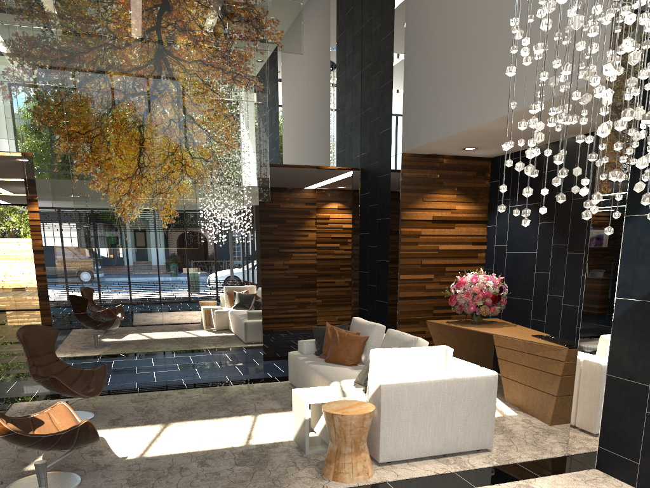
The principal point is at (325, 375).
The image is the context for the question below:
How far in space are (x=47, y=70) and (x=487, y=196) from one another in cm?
540

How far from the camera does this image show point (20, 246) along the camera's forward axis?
14818mm

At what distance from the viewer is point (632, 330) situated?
3.77 m

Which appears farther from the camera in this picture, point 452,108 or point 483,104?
point 452,108

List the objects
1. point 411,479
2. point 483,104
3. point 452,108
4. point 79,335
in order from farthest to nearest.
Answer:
point 79,335
point 452,108
point 483,104
point 411,479

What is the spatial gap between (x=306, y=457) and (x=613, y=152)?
3147 millimetres

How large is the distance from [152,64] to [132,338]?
3368 millimetres

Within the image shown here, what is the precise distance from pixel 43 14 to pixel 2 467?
4.72 m

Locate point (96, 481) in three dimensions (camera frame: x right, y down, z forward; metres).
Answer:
(-1.66, 0.77, 3.97)

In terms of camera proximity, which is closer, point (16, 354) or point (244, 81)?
point (244, 81)

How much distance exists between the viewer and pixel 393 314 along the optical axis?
24.1 ft

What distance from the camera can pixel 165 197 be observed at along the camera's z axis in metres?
6.45

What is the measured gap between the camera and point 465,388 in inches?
169

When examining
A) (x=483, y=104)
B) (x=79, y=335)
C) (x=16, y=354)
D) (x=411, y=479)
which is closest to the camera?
(x=411, y=479)

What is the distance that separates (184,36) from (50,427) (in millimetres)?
4727

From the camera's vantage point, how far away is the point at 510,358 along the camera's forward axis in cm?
579

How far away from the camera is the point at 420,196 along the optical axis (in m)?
6.98

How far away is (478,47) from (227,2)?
299cm

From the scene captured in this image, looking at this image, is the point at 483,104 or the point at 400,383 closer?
the point at 400,383

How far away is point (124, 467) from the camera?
421 cm

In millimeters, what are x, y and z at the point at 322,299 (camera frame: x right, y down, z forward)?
(-46, -1576, 11360)

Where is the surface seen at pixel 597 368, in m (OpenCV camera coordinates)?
(2.04, -0.05, 4.09)

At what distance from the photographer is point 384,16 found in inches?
274
